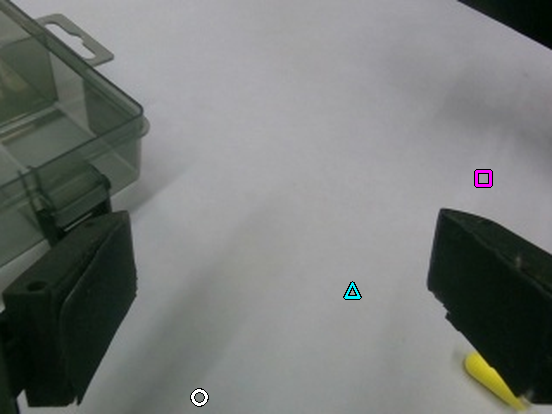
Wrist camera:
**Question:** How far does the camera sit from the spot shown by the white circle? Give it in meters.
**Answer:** about 0.129 m

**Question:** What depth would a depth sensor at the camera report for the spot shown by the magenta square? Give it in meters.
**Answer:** about 0.249 m

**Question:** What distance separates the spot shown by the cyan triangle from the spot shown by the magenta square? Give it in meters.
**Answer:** about 0.136 m

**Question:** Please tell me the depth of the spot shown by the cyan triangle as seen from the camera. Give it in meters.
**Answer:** about 0.173 m

